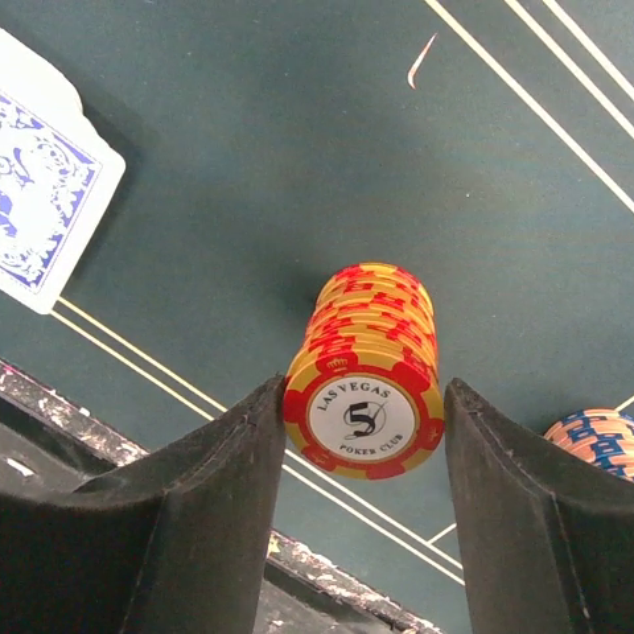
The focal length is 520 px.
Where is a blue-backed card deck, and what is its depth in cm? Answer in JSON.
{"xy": [32, 175], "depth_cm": 14.4}
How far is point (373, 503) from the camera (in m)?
0.22
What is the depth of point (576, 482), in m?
0.08
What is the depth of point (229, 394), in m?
0.20
